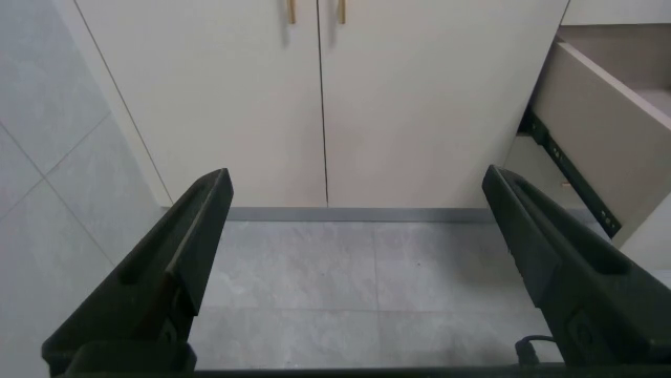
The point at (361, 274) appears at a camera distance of 0.905 m.
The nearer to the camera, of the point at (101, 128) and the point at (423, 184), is the point at (101, 128).
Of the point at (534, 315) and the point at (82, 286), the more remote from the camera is the point at (534, 315).
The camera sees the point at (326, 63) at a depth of 0.647 m.
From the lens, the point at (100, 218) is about 0.701 m away.
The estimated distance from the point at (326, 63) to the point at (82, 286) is 0.637 m.
